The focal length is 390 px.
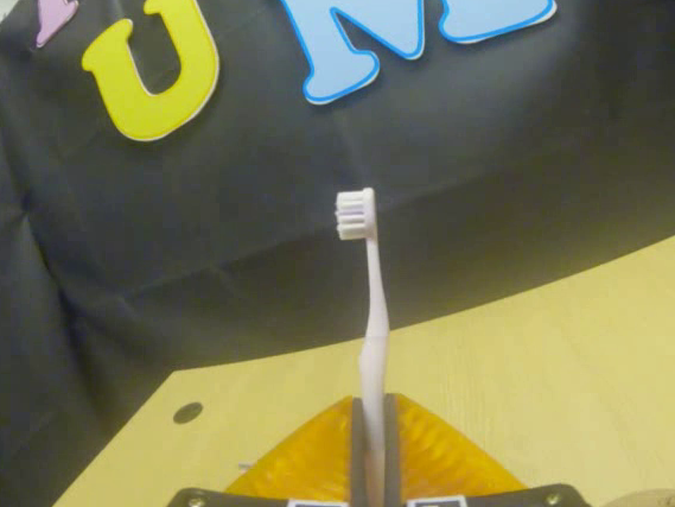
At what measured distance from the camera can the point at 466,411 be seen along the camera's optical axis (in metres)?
0.316

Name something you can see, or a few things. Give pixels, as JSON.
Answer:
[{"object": "pink toothbrush", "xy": [374, 315]}]

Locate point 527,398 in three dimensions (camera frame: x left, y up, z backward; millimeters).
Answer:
(-170, -153, -296)

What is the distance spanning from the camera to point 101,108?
564mm

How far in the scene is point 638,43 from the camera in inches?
11.47

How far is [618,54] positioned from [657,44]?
0.237 ft

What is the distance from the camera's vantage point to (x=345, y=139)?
0.488 metres

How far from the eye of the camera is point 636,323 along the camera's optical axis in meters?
0.306

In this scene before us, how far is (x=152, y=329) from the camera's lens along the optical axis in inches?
28.18

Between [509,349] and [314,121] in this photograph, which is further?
[314,121]

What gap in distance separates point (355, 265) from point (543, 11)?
476 mm

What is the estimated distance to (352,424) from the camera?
0.397 ft

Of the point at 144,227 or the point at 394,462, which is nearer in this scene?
the point at 394,462

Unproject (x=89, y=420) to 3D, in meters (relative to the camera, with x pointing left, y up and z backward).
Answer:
(0.533, -0.399, -0.606)

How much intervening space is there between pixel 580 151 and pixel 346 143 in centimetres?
30.7

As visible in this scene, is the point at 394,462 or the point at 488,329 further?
the point at 488,329

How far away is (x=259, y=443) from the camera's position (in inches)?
14.64

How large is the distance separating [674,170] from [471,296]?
1.200ft
